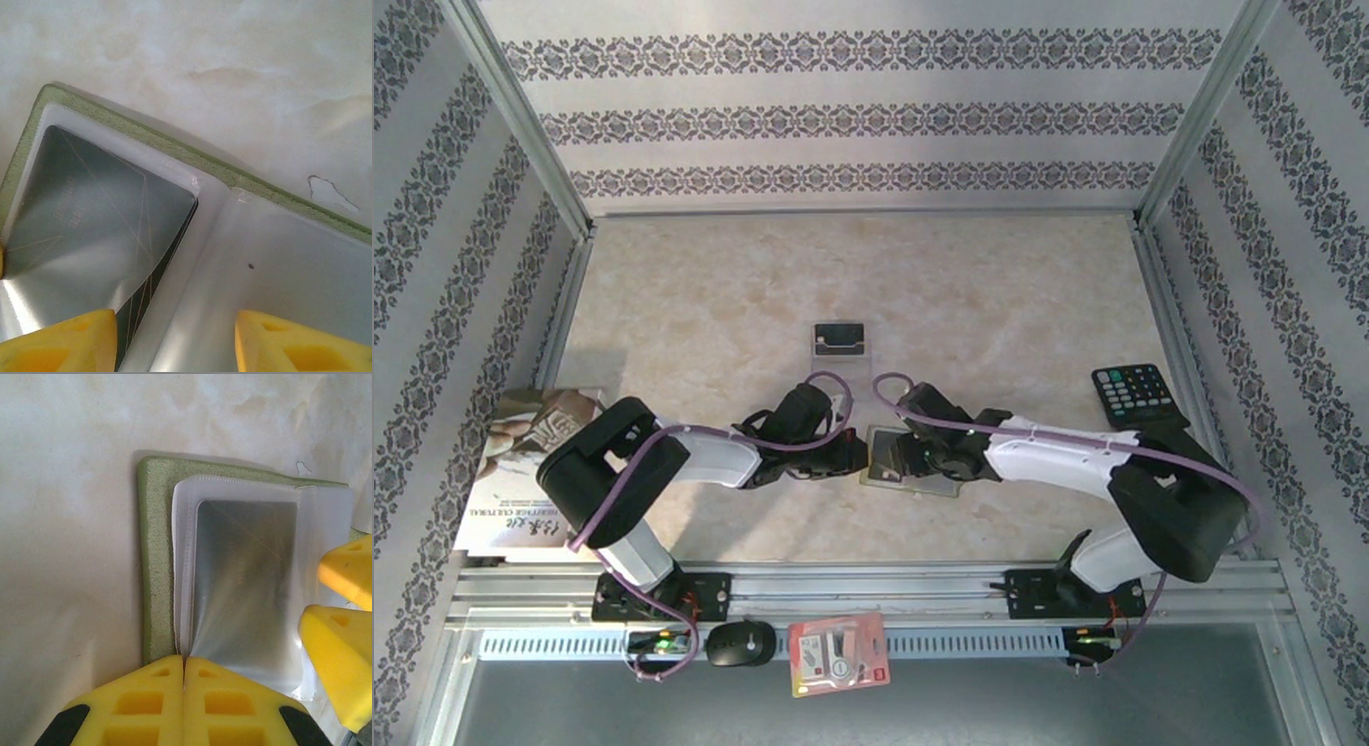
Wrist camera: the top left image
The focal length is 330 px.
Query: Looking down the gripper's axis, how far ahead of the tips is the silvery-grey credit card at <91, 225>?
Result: 2.7cm
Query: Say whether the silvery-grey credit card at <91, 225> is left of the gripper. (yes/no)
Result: yes
